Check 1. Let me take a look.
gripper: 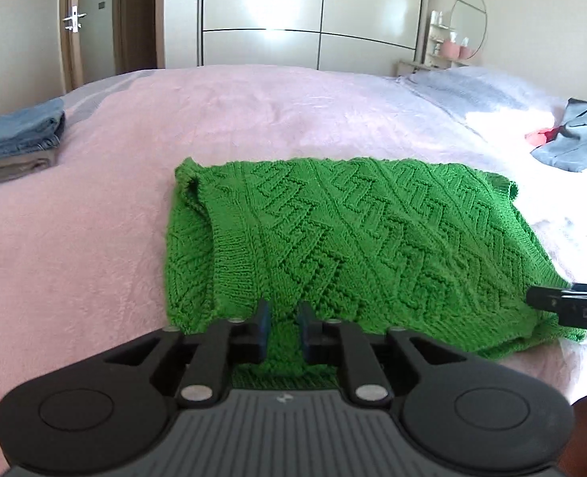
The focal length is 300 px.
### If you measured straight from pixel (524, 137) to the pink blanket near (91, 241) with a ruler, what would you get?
107.6 cm

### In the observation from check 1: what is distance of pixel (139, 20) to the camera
232.8 cm

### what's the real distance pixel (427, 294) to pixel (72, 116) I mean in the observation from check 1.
82.2 cm

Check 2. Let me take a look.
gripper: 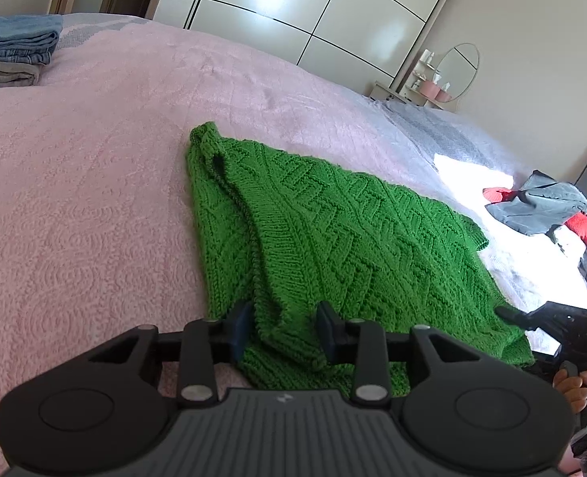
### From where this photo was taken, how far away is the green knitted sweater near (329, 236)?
22.5 cm

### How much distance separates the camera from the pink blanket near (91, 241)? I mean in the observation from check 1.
21.8 cm

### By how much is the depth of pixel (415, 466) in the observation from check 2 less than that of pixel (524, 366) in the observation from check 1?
11.3 cm

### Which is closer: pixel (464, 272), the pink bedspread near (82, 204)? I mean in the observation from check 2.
the pink bedspread near (82, 204)

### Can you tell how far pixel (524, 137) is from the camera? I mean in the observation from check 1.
68.9 cm

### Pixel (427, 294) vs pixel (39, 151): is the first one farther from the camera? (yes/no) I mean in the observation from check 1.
no

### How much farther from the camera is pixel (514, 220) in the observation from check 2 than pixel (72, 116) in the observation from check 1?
16.8 cm

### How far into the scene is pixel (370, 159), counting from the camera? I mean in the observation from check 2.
59.6 cm

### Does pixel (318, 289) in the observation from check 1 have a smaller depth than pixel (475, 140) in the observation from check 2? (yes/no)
yes

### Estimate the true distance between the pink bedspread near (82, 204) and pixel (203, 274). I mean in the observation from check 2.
9.3 cm

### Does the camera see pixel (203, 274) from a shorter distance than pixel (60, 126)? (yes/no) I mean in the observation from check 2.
yes

